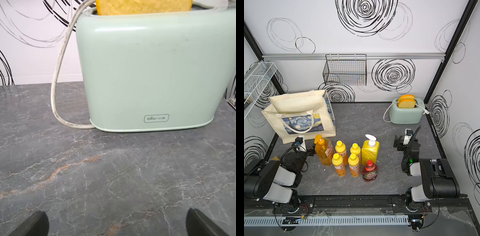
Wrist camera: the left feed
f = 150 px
Please give the horizontal and the vertical move that line up the jaws with the glossy mint toaster at pixel (156,69).
[A] left by 47 mm / up by 71 mm
[B] left by 47 mm / down by 71 mm
[C] right by 47 mm / up by 71 mm
[D] right by 47 mm / down by 71 mm
Answer: [C] right by 47 mm / up by 71 mm
how far is the glossy mint toaster at pixel (156,69) in front of gripper along the direction its pointing
[A] 43 mm
[B] 76 mm
[C] 133 mm
[D] 232 mm
Answer: [C] 133 mm
